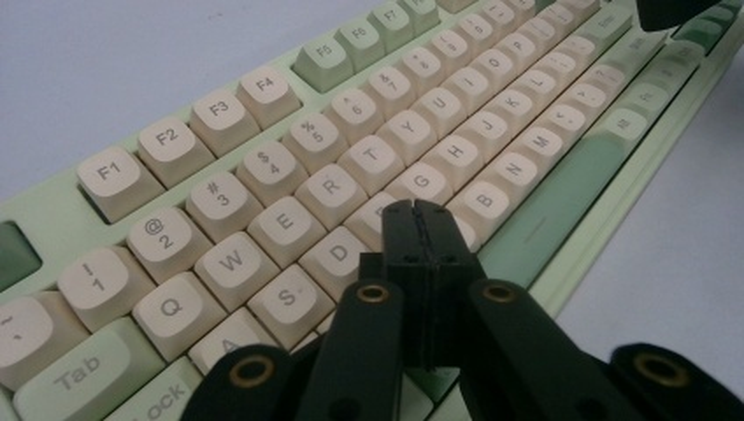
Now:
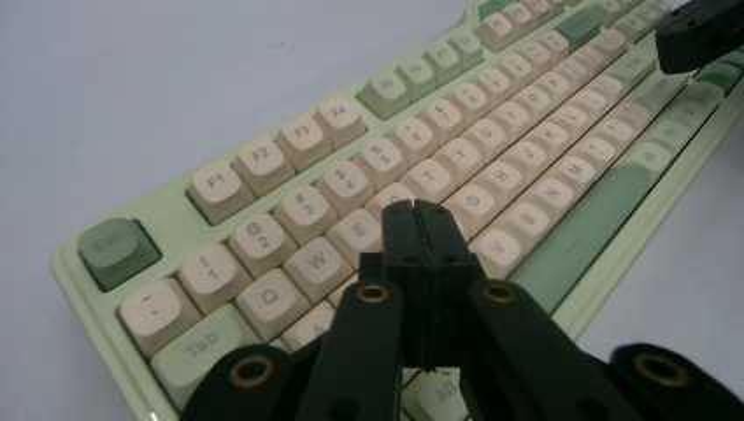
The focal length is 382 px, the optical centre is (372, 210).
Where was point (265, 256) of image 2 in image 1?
[167, 259]
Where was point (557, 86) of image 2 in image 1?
[521, 49]
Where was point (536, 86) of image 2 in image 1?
[497, 50]
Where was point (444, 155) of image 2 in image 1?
[389, 130]
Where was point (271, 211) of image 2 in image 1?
[181, 204]
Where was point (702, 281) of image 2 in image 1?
[683, 261]
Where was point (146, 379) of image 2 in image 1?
out of view
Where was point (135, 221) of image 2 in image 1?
[11, 224]
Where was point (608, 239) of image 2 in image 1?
[577, 220]
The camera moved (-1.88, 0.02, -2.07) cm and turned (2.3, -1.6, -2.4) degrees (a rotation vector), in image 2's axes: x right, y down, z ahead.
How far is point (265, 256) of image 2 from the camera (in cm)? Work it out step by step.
Match in image 1: (167, 259)
Lens distortion: small
Corrected for the turn = (167, 259) rotated by (-2.3, 1.6, 2.4) degrees = (177, 265)
Shift in x = 177 - 265 = -88 px
Pixels from centre = 177 - 372 = -195 px
Depth = (focal length * move right - pixels from centre * move ahead) / shift = (382 * (-1.88) - (-195) * (-2.07)) / (-88) = (-718.16 - 403.65) / (-88) = -1121.81 / (-88) = 12.7 cm
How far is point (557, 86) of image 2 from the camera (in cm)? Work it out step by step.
Match in image 1: (521, 49)
Lens distortion: small
Corrected for the turn = (521, 49) rotated by (-2.3, 1.6, 2.4) degrees = (537, 72)
Shift in x = 537 - 557 = -20 px
Pixels from centre = 537 - 372 = 165 px
Depth = (focal length * move right - pixels from centre * move ahead) / shift = (382 * (-1.88) - 165 * (-2.07)) / (-20) = (-718.16 - (-341.55)) / (-20) = -376.61 / (-20) = 18.8 cm
